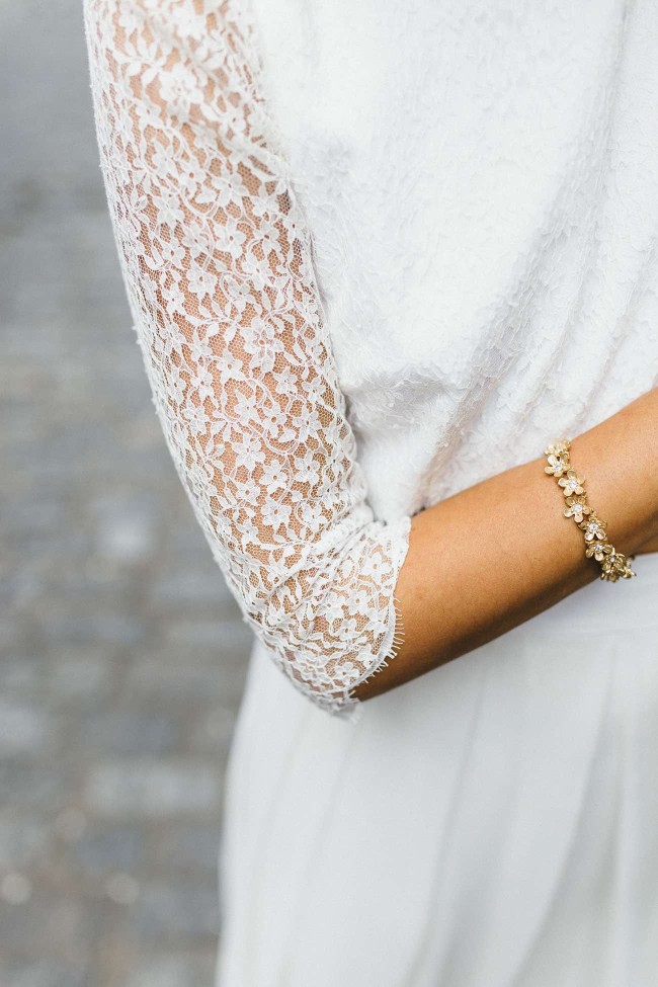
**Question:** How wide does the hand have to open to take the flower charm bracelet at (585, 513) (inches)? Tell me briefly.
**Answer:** I'd say 0.5 inches.

